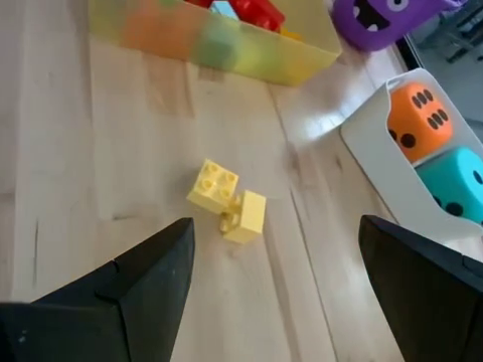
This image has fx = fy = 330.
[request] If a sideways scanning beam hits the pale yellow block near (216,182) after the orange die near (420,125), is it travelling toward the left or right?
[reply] Left
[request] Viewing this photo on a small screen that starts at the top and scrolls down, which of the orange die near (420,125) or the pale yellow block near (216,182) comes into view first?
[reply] The orange die
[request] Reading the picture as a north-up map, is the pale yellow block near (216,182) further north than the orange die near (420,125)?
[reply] No
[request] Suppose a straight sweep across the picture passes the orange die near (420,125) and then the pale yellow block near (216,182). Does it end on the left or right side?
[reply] Left
